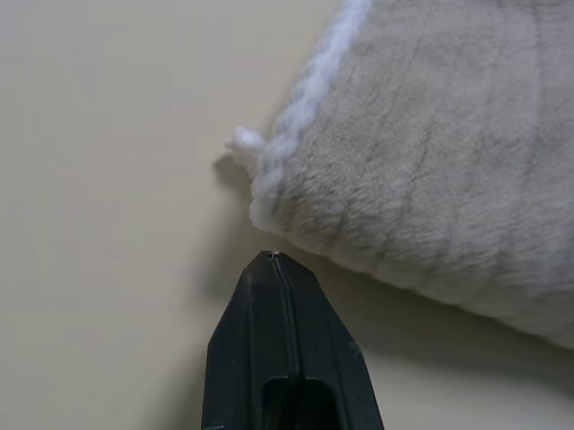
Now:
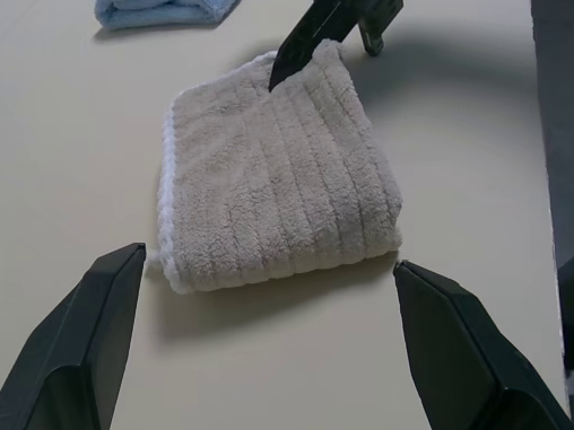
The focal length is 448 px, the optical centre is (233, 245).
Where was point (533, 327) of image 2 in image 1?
out of view
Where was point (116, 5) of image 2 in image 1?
out of view
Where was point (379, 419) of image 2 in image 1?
out of view
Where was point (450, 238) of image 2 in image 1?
out of view
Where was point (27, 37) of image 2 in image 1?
out of view
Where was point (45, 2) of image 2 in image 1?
out of view
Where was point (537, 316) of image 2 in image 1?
out of view
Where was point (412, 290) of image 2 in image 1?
on the gripper
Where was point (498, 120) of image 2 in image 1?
out of view
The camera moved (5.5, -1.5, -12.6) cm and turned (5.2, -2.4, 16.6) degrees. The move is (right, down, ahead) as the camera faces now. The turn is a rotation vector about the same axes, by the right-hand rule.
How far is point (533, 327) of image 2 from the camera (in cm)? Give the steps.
Match in image 1: out of view, so can't triangulate
Depth ≈ 21.2 cm
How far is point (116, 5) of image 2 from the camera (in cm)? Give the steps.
Match in image 1: out of view, so can't triangulate
Depth ≈ 41.6 cm
